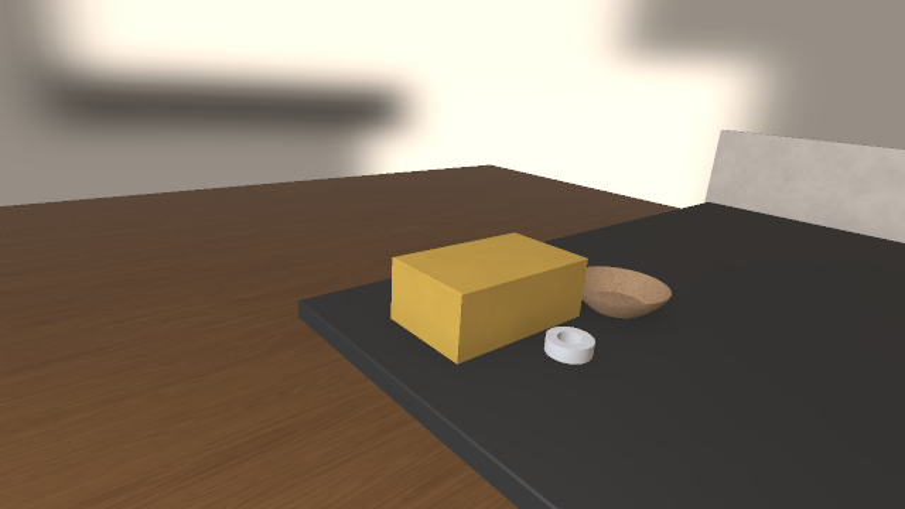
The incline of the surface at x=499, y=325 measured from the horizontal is 90°.
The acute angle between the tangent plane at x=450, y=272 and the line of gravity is 90°.
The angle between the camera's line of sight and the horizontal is 19°.
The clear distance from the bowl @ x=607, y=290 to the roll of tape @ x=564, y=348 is 8 centimeters.
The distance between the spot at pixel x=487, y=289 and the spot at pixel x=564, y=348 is 12 centimeters.
